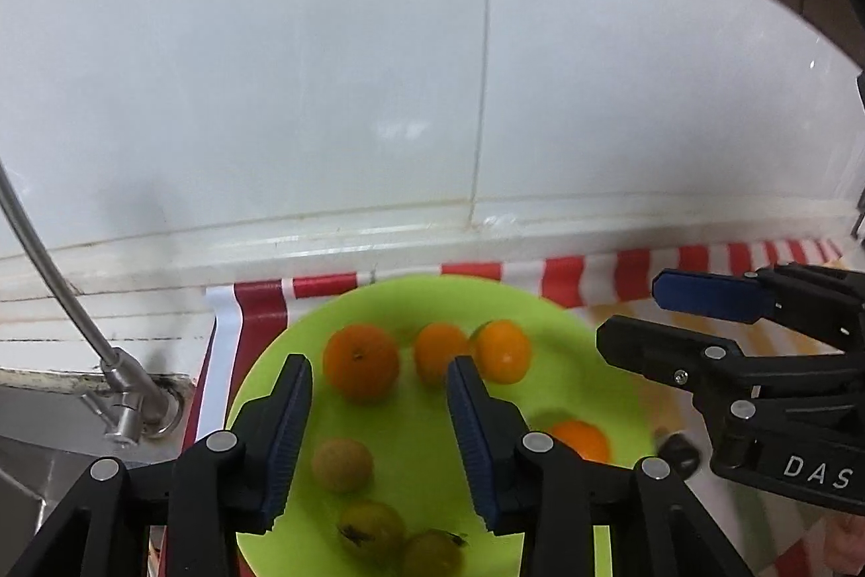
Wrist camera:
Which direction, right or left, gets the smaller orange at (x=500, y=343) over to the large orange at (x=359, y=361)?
left

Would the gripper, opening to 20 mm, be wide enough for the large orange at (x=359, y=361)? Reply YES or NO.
NO.

